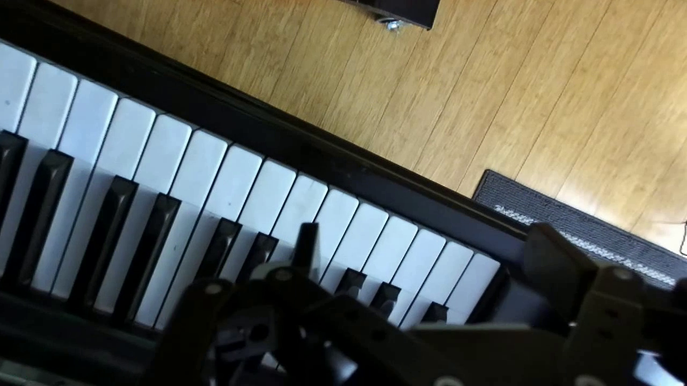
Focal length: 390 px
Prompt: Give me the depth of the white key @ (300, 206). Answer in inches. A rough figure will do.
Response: Somewhere near 11 in.

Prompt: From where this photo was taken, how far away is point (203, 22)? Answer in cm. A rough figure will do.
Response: I'd say 94 cm.

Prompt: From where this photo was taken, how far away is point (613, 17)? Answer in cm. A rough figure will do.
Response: Roughly 97 cm.

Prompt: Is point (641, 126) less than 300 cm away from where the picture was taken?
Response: Yes.

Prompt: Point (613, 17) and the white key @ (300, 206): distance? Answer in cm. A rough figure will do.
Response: It comes to 107 cm.

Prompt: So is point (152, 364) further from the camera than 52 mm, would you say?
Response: Yes.

